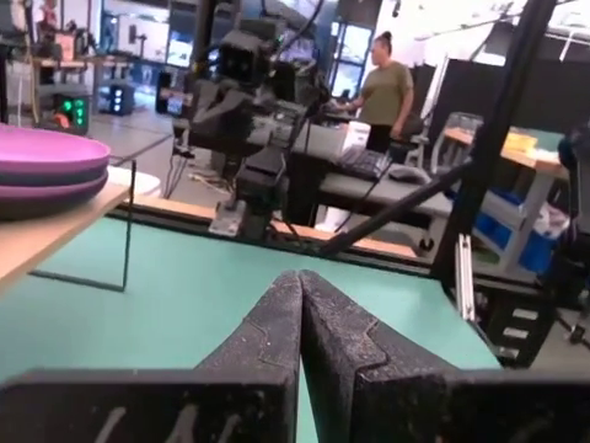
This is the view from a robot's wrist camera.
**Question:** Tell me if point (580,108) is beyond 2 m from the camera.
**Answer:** Yep.

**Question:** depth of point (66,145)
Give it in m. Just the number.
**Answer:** 0.43

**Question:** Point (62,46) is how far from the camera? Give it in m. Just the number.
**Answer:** 3.99

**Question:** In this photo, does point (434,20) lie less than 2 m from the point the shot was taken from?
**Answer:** Nope.

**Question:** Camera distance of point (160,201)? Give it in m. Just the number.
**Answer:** 0.82

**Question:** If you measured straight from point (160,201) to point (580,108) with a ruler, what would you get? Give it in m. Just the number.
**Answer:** 2.70

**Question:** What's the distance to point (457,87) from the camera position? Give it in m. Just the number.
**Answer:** 3.64

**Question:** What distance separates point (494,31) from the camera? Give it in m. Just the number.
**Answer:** 3.76

